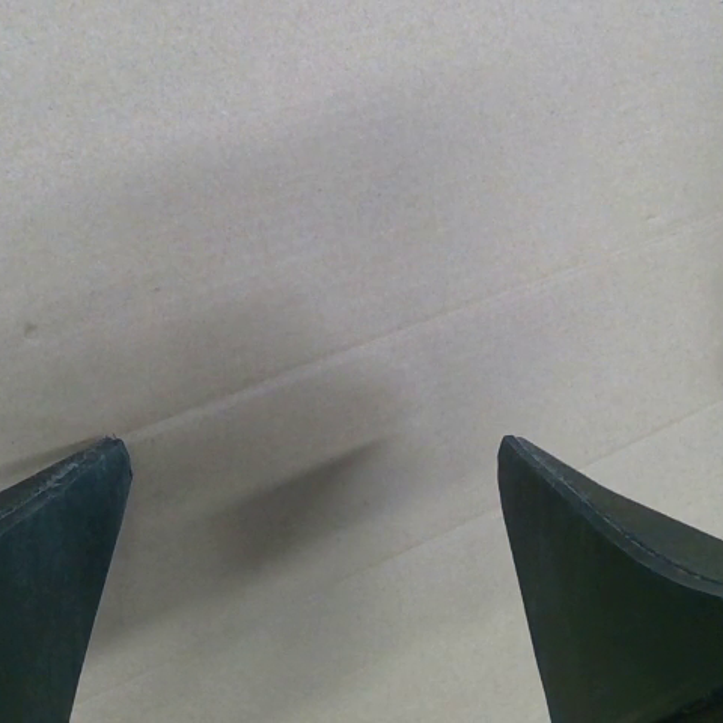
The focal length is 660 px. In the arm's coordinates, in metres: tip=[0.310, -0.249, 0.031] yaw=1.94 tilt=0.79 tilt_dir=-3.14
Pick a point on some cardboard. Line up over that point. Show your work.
Cardboard: pixel (311, 244)
Where the gripper would land: (289, 434)
Offset right in the image ≈ 0.005 m
Offset up in the image ≈ 0.047 m
Image right, in the arm's axes = (cos(yaw), sin(yaw)) = (cos(1.94), sin(1.94)) = (-0.361, 0.933)
Image up, in the arm's axes = (-sin(yaw), cos(yaw)) = (-0.933, -0.361)
Move = offset right * image right + offset up * image up = 0.005 * (-0.361, 0.933) + 0.047 * (-0.933, -0.361) = (-0.046, -0.012) m
Goal = tip + move = (0.310, -0.249) + (-0.046, -0.012) = (0.264, -0.261) m
Length of the move = sqrt((-0.046)^2 + (-0.012)^2) = 0.048 m
Lined up already (within 0.02 m)? 0.048 >= 0.02, so no
